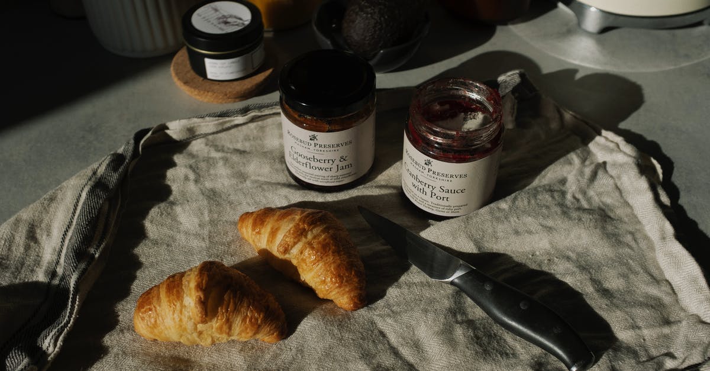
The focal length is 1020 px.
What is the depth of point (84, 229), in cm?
75.9
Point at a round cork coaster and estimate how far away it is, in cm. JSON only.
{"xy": [217, 87], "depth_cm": 89.7}
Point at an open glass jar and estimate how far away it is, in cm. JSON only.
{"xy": [451, 147], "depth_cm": 73.4}
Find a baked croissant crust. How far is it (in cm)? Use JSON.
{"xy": [209, 308], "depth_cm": 68.5}
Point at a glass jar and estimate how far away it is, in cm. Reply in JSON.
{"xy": [328, 119], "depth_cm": 75.2}
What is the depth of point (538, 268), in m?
0.762
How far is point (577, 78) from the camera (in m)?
0.941
